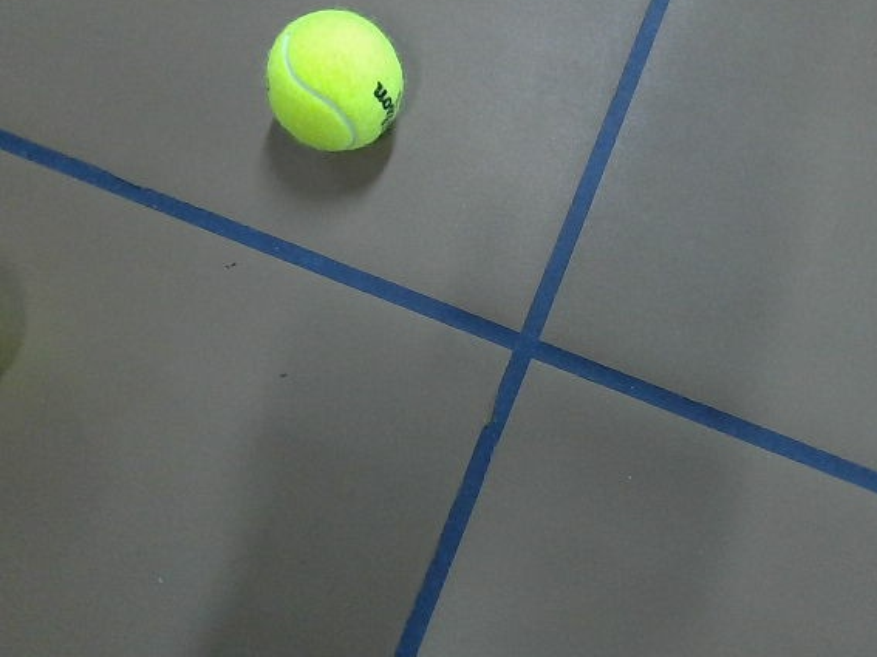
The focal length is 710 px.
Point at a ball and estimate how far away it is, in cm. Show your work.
Pixel: (334, 68)
Endpoints: (334, 10), (334, 150)
Size in the image = 150 - 10 = 140 px
Actual size ≈ 6.6 cm
Distance from the camera = focal length × actual size / size in the image = 710 × 6.6 / 140 = 33.5 cm
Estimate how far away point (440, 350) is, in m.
0.366
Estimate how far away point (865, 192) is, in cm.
38.9
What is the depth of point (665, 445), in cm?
36.0
